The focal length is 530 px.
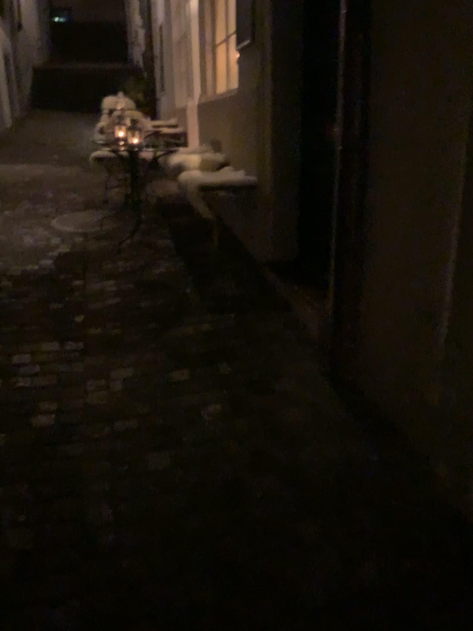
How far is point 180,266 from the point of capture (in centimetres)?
371

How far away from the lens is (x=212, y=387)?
2316 mm

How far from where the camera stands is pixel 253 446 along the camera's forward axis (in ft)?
6.44

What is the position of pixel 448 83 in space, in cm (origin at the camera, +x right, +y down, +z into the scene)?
(59, -62, 148)

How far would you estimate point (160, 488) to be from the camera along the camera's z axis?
1.78m

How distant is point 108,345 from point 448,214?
1.79 metres

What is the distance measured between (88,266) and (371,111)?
8.11ft

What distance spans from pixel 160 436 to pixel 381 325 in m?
0.94

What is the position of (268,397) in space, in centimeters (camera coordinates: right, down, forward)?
(14, 37, 224)

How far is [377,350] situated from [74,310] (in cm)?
182

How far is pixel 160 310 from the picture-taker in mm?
3066

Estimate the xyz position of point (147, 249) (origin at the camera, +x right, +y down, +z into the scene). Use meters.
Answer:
(-0.68, -0.46, 4.10)

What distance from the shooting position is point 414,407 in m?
1.85

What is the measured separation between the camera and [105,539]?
5.22 ft

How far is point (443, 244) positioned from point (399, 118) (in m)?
0.47

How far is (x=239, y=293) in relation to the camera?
3215 millimetres

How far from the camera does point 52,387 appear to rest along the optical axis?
2344 millimetres
